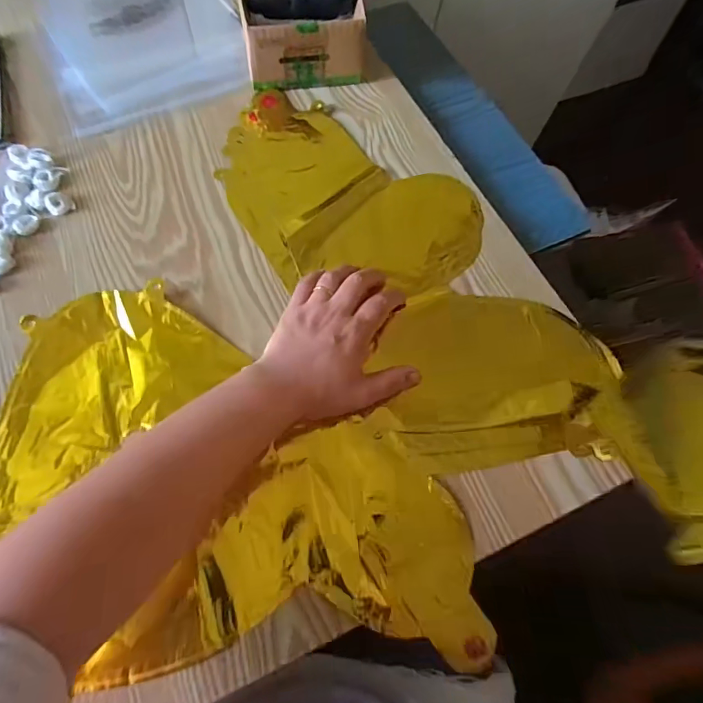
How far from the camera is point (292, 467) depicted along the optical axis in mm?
345

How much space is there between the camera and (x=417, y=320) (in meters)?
0.411

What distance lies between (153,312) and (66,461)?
13.5 cm

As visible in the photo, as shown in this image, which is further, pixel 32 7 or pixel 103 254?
pixel 32 7

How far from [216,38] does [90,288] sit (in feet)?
1.172

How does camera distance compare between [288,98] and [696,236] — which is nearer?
[288,98]

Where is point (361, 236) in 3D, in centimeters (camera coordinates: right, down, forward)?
(0.8, -11.0, 43.1)

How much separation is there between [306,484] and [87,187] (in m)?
0.360

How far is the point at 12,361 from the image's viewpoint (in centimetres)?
36.1

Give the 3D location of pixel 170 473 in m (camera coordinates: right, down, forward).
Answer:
(-0.110, 0.074, 0.270)

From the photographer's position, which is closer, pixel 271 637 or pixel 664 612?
pixel 271 637

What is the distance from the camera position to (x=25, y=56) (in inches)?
19.41

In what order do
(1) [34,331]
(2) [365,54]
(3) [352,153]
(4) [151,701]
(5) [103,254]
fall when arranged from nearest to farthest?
(4) [151,701], (1) [34,331], (5) [103,254], (3) [352,153], (2) [365,54]

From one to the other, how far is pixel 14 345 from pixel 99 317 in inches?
2.90

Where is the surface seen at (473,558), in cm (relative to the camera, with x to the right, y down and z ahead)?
(8.7, 14.8, 33.6)

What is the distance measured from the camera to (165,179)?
0.445 m

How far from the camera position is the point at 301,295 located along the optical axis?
379mm

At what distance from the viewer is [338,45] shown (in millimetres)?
464

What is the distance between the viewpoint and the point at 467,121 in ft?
1.758

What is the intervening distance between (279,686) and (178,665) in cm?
19.4

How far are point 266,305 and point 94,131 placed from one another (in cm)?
28.0

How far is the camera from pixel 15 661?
18.2cm

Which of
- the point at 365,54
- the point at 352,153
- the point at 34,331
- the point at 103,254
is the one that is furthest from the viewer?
the point at 365,54
